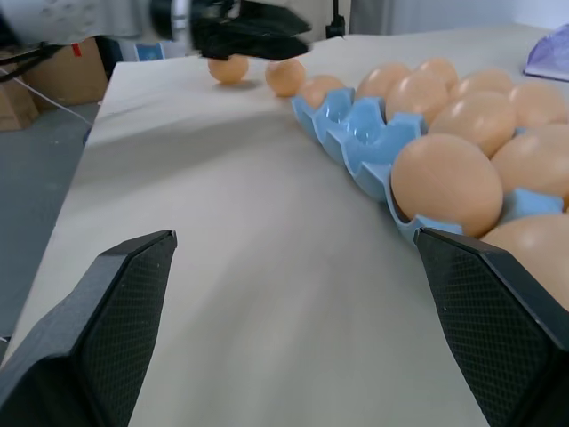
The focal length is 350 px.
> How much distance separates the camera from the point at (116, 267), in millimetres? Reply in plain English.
The estimated depth of the point at (116, 267) from the camera is 71 millimetres.
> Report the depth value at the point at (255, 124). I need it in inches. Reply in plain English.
From the viewpoint of this photo, the point at (255, 124) is 12.8 inches away.
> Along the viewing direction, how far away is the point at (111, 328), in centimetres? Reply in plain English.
Measured from the camera, the point at (111, 328) is 6.3 centimetres away.
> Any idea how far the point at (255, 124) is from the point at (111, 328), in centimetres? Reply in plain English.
Straight-line distance, the point at (255, 124) to the point at (111, 328): 28.1 centimetres.
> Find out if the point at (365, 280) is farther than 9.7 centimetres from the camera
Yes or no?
Yes.
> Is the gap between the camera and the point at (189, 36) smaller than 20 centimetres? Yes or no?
No.
